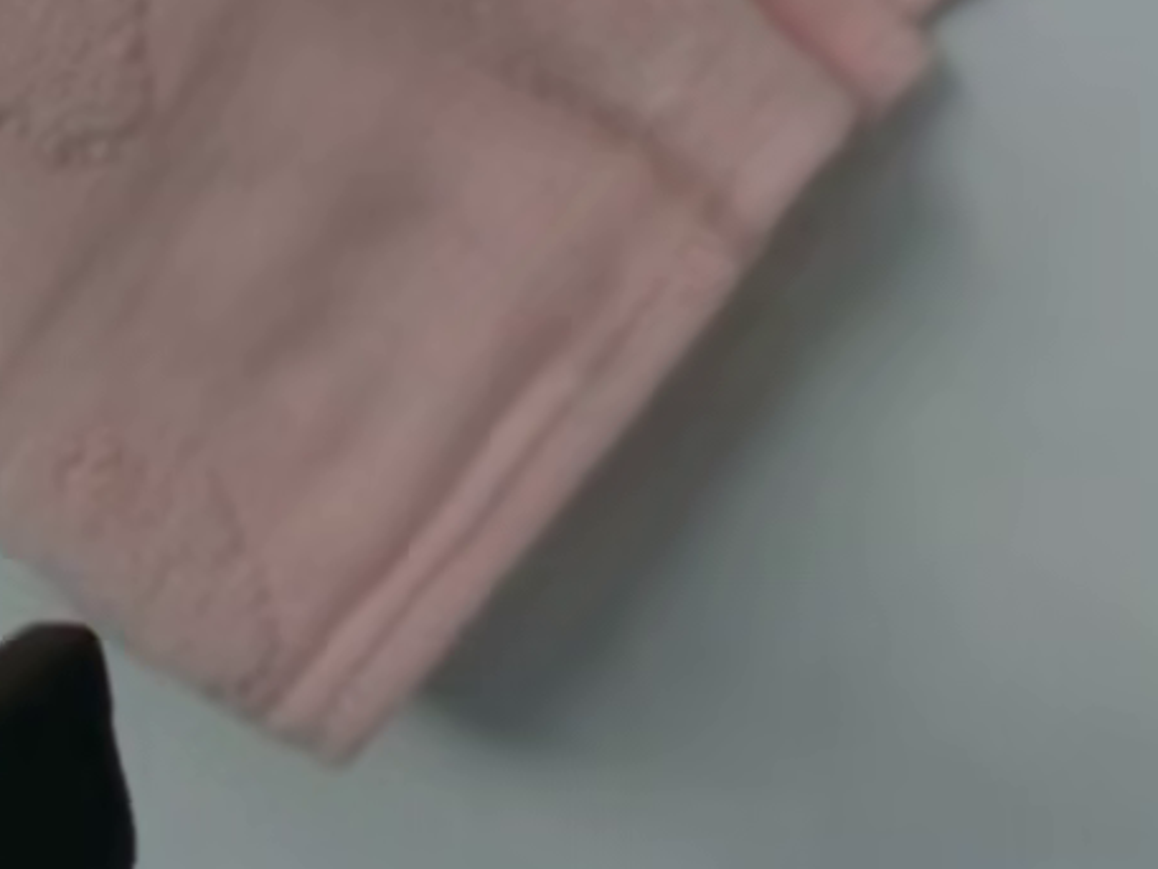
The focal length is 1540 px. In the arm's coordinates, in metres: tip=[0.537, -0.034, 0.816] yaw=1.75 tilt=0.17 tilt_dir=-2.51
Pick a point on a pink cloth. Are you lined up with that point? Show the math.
Pink cloth: pixel (316, 146)
Going straight down, the gripper lands at: (704, 361)
Offset right in the picture ≈ -0.044 m
Offset up in the picture ≈ 0.029 m
Picture right, in the arm's axes = (cos(yaw), sin(yaw)) = (cos(1.75), sin(1.75)) = (-0.178, 0.984)
Picture up, in the arm's axes = (-sin(yaw), cos(yaw)) = (-0.984, -0.178)
Move = offset right · picture right + offset up · picture up = -0.044 · (-0.178, 0.984) + 0.029 · (-0.984, -0.178) = (-0.021, -0.048) m
Target = tip + move = (0.537, -0.034) + (-0.021, -0.048) = (0.516, -0.082) m
Length of the move = √((-0.021)² + (-0.048)²) = 0.052 m
Lined up (within 0.02 m)? 0.052 ≥ 0.02, so no
